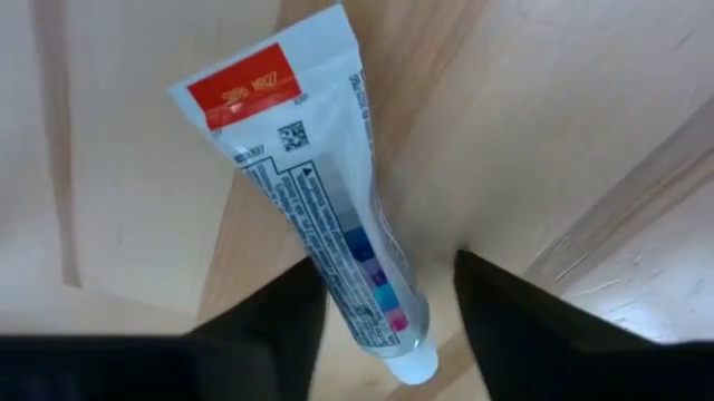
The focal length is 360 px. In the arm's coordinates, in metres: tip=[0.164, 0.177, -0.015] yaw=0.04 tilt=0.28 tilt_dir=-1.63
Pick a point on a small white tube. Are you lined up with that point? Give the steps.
Small white tube: pixel (325, 212)
Going straight down, the gripper lands at: (392, 264)
Offset right in the picture ≈ -0.017 m
Offset up in the picture ≈ 0.037 m
Picture right, in the arm's axes = (cos(yaw), sin(yaw)) = (cos(0.04), sin(0.04)) = (0.999, 0.040)
Picture up, in the arm's axes = (-sin(yaw), cos(yaw)) = (-0.040, 0.999)
Move = offset right × picture right + offset up × picture up = -0.017 × (0.999, 0.040) + 0.037 × (-0.040, 0.999) = (-0.018, 0.036) m
Target = tip + move = (0.164, 0.177) + (-0.018, 0.036) = (0.146, 0.213) m
Distance to move = √((-0.018)² + 0.036²) = 0.040 m
Lined up (within 0.02 m)? 0.040 ≥ 0.02, so no
